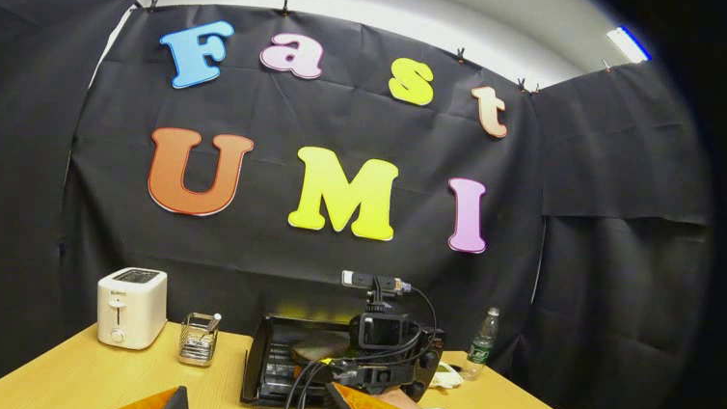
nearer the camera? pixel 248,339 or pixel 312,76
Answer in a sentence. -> Of pixel 248,339 and pixel 312,76, the camera is closer to pixel 248,339.
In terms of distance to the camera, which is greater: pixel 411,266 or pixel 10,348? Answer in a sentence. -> In this photo, of pixel 411,266 and pixel 10,348, the more distant one is pixel 411,266.
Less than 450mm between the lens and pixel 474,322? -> no
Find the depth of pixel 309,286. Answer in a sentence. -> Pixel 309,286 sits 875mm from the camera.
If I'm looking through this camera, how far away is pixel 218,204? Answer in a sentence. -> The distance between the camera and pixel 218,204 comes out to 820mm.
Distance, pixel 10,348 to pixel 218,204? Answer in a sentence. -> Between pixel 10,348 and pixel 218,204, the distance is 814mm.
